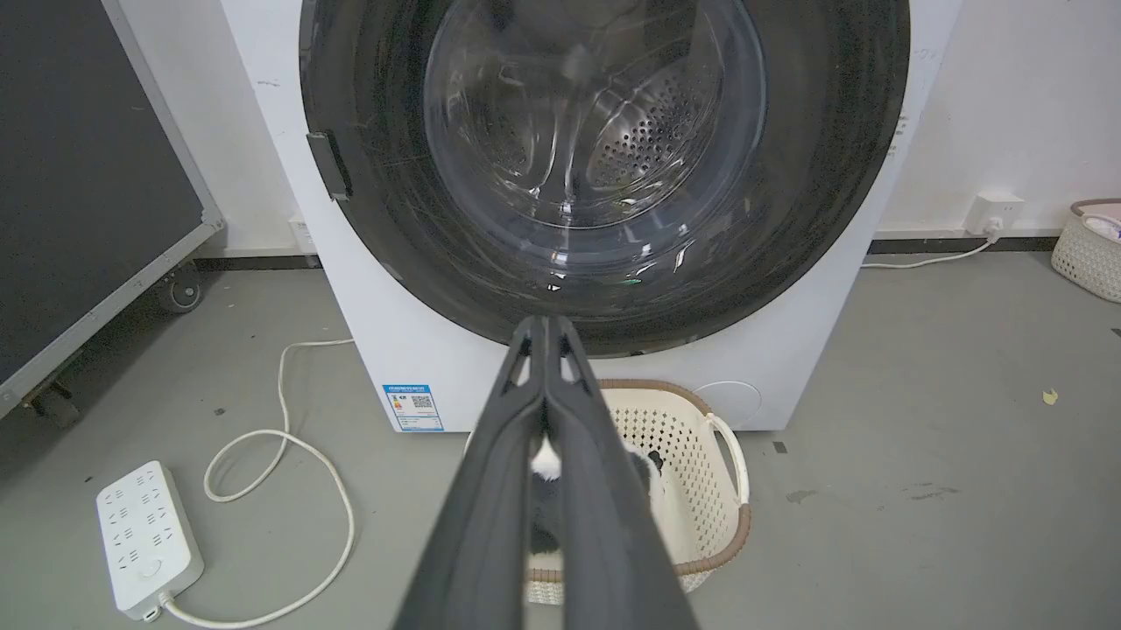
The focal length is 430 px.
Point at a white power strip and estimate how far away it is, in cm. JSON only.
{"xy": [153, 556], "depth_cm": 54.2}
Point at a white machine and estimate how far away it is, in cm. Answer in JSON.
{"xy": [613, 163], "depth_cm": 44.9}
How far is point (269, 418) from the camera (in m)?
0.76
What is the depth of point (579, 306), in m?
0.46
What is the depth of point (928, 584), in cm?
50.1
